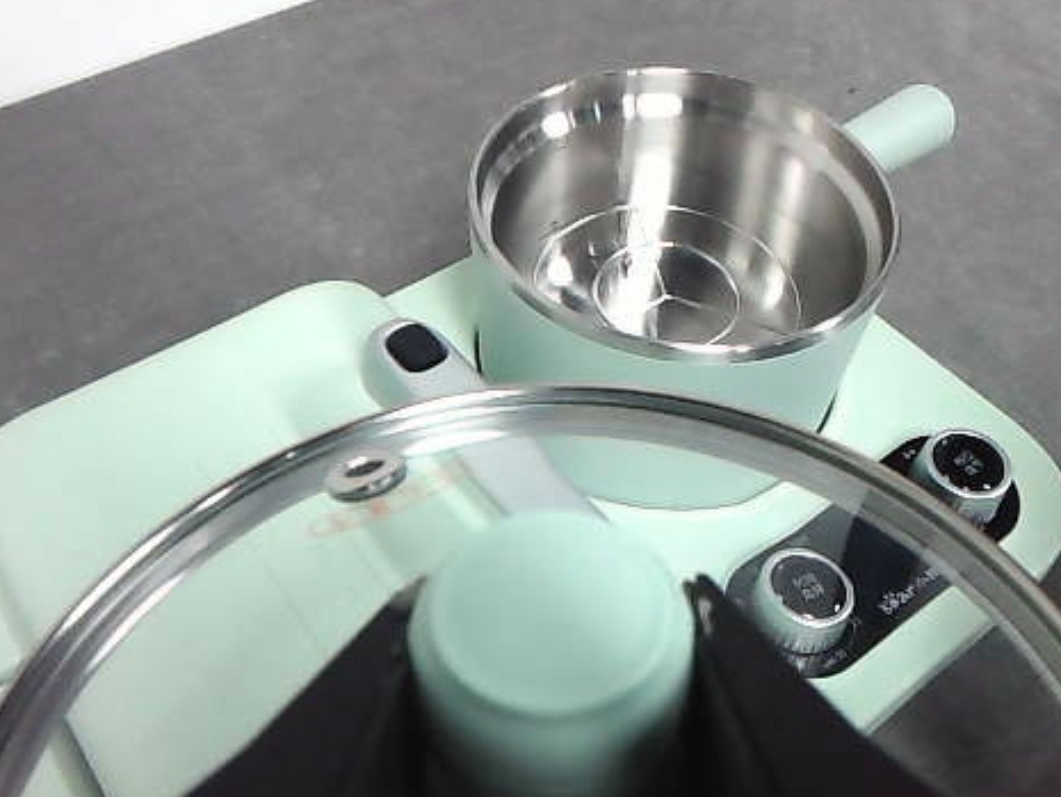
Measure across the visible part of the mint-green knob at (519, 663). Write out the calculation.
True size ≈ 2.7 cm
Opposite edges: (414, 663), (690, 663)
Apparent size = 690 − 414 = 276 px
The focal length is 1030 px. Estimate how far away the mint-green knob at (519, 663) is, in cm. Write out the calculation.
Distance from the camera = focal length × true size ÷ apparent size = 1030 × 2.7 ÷ 276 = 10.1 cm
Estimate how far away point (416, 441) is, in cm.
18.2
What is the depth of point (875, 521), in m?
0.17
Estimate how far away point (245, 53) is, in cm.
66.9
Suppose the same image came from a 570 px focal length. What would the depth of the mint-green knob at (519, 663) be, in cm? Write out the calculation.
Distance from the camera = focal length × true size ÷ apparent size = 570 × 2.7 ÷ 276 = 5.6 cm
